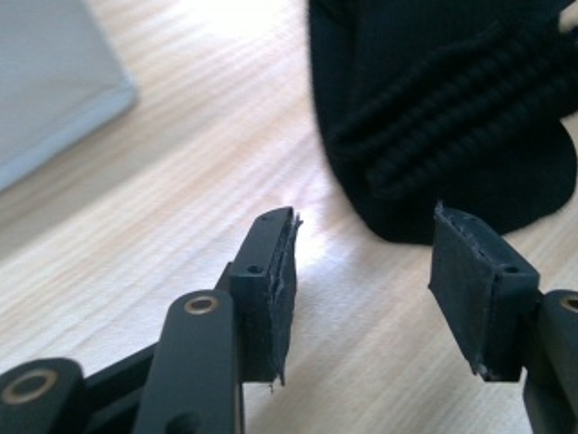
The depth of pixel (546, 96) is 93 millimetres.
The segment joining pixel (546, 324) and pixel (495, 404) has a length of 64 millimetres.
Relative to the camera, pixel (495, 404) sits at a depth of 107 millimetres.
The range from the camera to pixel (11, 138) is 129 millimetres.
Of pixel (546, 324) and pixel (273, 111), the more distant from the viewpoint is pixel (273, 111).
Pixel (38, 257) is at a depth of 130 millimetres.
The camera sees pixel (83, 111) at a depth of 141 millimetres.
